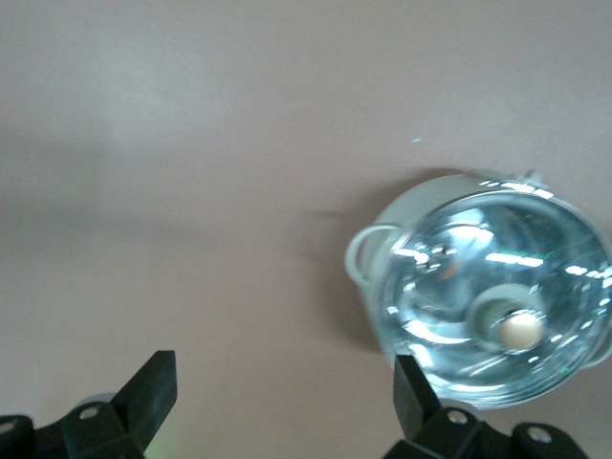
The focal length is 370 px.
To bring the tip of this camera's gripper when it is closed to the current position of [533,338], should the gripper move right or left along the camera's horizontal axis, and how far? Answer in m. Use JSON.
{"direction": "right", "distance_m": 0.206}

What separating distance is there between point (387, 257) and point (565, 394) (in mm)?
411

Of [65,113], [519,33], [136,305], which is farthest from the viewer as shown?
[136,305]

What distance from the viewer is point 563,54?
1.455 feet

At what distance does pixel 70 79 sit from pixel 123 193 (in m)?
0.154

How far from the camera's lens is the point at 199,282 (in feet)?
1.721

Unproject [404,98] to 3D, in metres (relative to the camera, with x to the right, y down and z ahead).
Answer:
(0.120, -0.168, 0.460)

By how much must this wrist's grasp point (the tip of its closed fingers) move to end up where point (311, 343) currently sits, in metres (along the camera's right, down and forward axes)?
(0.014, 0.099, 0.377)

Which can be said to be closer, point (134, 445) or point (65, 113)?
point (134, 445)

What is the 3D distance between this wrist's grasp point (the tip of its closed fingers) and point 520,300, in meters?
0.265

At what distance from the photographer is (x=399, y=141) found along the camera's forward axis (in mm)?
472

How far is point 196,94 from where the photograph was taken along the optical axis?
0.466 meters

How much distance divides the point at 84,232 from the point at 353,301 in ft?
1.271

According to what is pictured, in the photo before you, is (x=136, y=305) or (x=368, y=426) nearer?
(x=136, y=305)

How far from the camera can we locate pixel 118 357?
1.825 feet

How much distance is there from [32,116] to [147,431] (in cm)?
51.5

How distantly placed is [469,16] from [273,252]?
0.379m

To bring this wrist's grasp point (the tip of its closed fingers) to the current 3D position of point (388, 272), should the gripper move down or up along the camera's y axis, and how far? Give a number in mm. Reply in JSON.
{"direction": "up", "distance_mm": 24}

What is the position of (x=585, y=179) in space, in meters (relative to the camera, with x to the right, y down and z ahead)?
(0.359, -0.070, 0.476)

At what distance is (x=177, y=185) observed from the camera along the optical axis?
0.493m

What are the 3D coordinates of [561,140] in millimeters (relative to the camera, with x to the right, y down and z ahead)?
(321, -119, 466)

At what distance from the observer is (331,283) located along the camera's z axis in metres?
0.519

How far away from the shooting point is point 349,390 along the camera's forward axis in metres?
0.557

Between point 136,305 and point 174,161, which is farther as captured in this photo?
point 136,305

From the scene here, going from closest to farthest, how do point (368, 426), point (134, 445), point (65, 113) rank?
point (134, 445)
point (65, 113)
point (368, 426)

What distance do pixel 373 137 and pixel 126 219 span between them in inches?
13.75

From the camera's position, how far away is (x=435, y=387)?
1.349 feet
